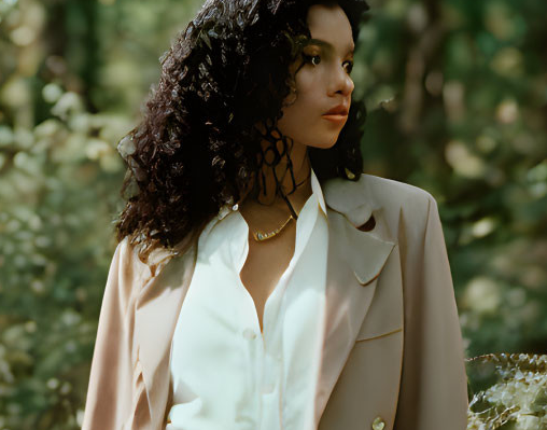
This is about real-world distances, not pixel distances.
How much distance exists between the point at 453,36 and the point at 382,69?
20 cm

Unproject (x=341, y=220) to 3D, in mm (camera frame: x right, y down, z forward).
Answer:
(101, 9, 1694)

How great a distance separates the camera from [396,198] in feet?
5.68

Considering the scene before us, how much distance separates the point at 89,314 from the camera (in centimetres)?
296

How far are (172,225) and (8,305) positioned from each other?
135 cm

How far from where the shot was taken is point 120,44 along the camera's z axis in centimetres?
309

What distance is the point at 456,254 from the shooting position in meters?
2.95

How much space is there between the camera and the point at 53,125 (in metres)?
3.04

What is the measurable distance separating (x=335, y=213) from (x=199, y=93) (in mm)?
290

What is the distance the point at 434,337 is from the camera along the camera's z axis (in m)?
1.66

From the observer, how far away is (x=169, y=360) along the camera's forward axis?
166 centimetres

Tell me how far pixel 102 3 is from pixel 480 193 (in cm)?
113

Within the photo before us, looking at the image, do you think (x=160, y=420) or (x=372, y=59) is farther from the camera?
(x=372, y=59)

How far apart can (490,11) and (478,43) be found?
0.09 metres

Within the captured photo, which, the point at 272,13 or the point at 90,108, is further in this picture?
the point at 90,108

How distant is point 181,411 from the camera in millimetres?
1638

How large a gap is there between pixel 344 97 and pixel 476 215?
1362 millimetres

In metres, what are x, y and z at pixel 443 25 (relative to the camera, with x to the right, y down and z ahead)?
(0.43, -0.48, 3.01)

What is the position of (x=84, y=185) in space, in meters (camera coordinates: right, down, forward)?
(-0.50, -0.08, 3.01)

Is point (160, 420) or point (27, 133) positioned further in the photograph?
point (27, 133)

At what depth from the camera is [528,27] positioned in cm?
298
